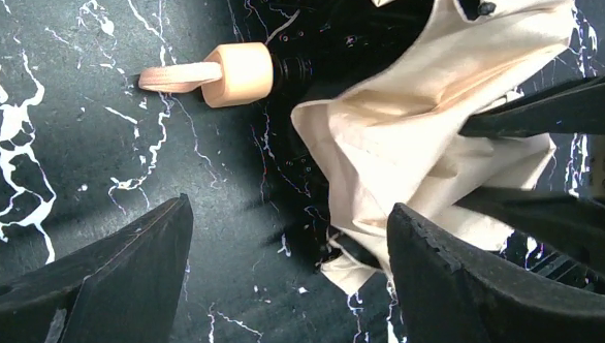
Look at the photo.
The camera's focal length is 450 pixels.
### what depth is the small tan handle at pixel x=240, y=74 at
20.3 cm.

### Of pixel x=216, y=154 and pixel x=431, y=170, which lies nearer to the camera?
Pixel x=431, y=170.

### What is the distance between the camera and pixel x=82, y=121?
21.8 cm.

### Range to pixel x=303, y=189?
29.0 cm.

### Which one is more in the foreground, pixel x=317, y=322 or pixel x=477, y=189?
Pixel x=477, y=189.

